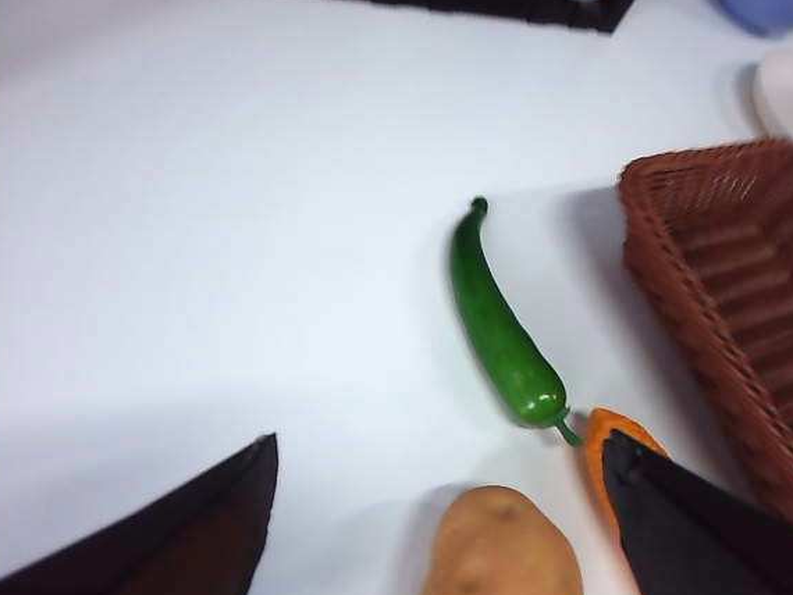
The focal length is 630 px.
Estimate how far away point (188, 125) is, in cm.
38.1
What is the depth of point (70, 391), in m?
0.286
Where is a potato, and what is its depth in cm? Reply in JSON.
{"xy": [504, 577], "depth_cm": 23.9}
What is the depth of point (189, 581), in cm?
9.4
